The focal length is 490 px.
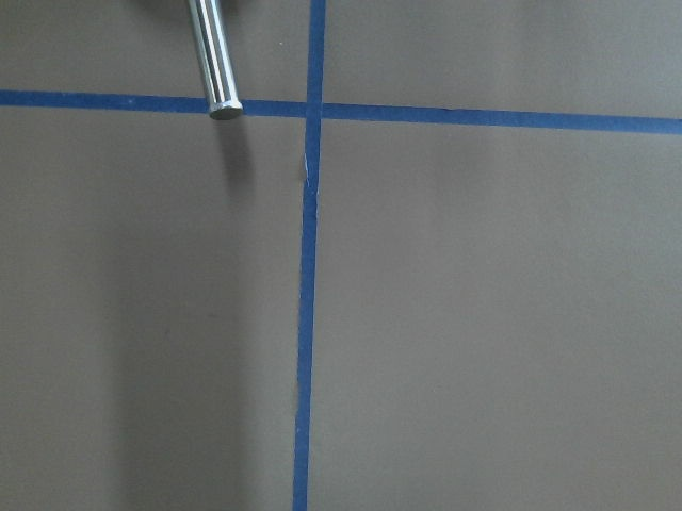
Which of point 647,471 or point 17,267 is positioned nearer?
point 17,267

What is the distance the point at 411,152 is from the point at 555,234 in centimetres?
11.3

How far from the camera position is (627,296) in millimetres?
339

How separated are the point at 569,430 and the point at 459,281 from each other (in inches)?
5.17

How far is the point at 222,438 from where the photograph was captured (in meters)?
0.337

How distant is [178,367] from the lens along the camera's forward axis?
0.333 meters

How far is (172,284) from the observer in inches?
12.96

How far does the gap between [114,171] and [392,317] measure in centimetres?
20.8

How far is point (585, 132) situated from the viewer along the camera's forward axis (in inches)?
13.03

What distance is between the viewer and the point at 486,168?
0.330 m

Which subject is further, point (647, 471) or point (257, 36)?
point (647, 471)

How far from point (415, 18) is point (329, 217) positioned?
5.58 inches

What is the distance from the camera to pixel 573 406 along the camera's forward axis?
0.342 m

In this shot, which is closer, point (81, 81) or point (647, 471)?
point (81, 81)

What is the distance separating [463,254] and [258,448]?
19.3 centimetres

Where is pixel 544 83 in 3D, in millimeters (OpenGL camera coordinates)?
(134, 114, -328)

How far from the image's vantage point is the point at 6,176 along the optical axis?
322mm

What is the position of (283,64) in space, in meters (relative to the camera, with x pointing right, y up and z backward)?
(-0.038, 0.124, -0.322)

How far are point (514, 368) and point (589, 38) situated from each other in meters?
0.228

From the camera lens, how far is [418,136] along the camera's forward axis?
0.328 metres

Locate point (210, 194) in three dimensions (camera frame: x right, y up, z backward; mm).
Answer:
(-87, 40, -326)
